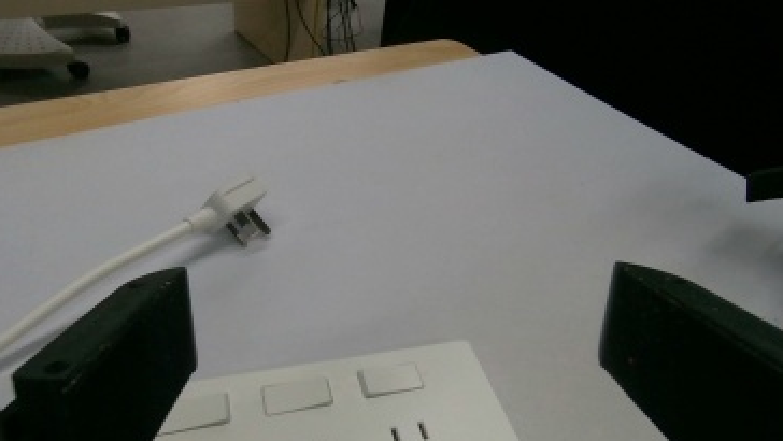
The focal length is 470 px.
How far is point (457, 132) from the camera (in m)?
0.440
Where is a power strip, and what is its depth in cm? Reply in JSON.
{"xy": [373, 435], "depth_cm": 19.7}
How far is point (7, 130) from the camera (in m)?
0.378
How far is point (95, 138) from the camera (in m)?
0.354
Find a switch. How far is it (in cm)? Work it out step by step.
Location: (302, 394)
Edges: (266, 401), (329, 389)
Size in pixels = √((329 − 266)² + (401 − 389)²) = 64 px
Physical size ≈ 2.8 cm
Depth = focal length × physical size / size in pixels = 470 × 2.8 / 64 = 20.6 cm
